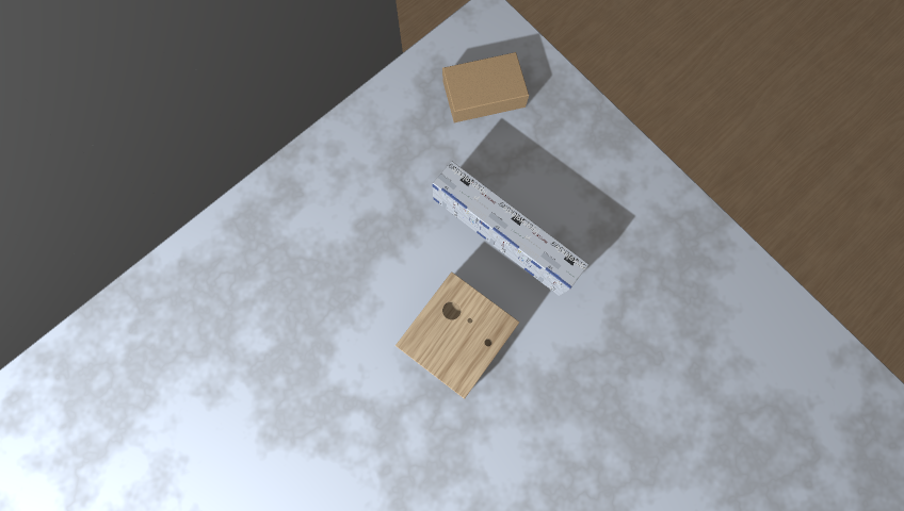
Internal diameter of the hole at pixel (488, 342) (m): 0.008
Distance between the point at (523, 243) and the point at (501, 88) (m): 0.183
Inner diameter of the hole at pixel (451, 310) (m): 0.019
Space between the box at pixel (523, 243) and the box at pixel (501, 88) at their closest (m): 0.067
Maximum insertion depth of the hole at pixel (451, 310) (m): 0.009
